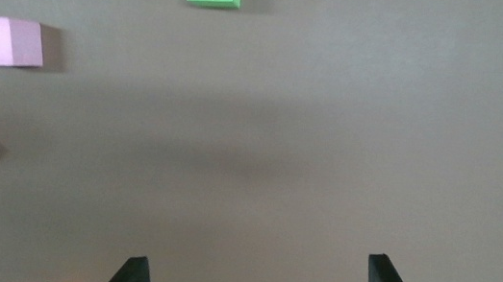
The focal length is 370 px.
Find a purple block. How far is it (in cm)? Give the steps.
Pixel: (6, 41)
Edges: (9, 18), (9, 65)
Span in the image = 65 − 18 = 47 px
True span ≈ 6.2 cm
Distance = focal length × true span ÷ span in the image = 370 × 6.2 ÷ 47 = 48.8 cm
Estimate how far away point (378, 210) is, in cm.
55.2
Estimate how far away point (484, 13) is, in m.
0.500
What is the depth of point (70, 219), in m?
0.588
